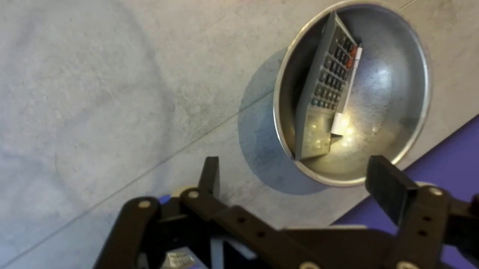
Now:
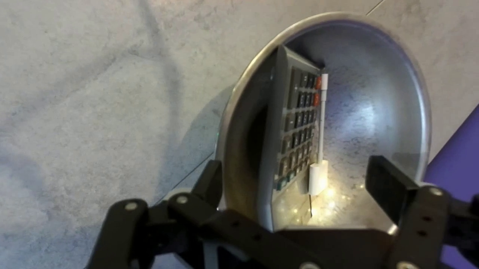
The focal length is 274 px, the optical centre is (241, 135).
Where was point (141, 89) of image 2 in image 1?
[236, 37]
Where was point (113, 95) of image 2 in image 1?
[220, 38]
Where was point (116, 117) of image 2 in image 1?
[219, 52]
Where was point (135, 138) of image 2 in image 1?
[227, 68]
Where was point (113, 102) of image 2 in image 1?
[219, 43]
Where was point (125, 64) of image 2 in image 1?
[230, 19]
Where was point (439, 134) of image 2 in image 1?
[455, 115]
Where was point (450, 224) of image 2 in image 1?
on the gripper
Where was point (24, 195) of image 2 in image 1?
[163, 90]
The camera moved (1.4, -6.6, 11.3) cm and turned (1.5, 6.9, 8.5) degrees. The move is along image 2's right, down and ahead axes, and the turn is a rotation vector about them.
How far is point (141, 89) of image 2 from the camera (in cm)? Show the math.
Same point in image 1: (236, 37)
Lens distortion: small
With the camera's turn undone = (236, 37) rotated by (-1.5, -6.9, -8.5) degrees = (189, 48)
Parallax in x = 189 - 141 = 48 px
Pixels from centre = 189 - 241 = -52 px
Depth = (focal length * move right - pixels from centre * move ahead) / parallax = (274 * 1.4 - (-52) * 11.3) / 48 = (383.6 - (-587.6)) / 48 = 971.2 / 48 = 20.2 cm
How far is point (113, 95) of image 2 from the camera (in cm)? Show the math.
Same point in image 1: (220, 38)
Lens distortion: small
With the camera's turn undone = (220, 38) rotated by (-1.5, -6.9, -8.5) degrees = (173, 51)
Parallax in x = 173 - 113 = 60 px
Pixels from centre = 173 - 241 = -68 px
Depth = (focal length * move right - pixels from centre * move ahead) / parallax = (274 * 1.4 - (-68) * 11.3) / 60 = (383.6 - (-768.4)) / 60 = 1152 / 60 = 19.2 cm
